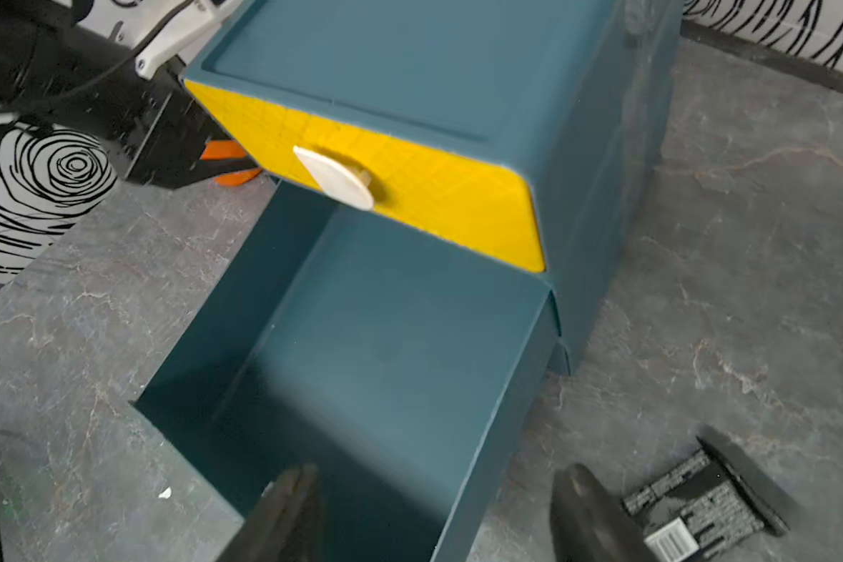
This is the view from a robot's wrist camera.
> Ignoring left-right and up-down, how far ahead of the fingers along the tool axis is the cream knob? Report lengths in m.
0.131 m
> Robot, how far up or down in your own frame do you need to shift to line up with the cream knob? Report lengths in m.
Up: 0.009 m
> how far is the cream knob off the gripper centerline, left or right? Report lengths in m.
Left: 0.045 m
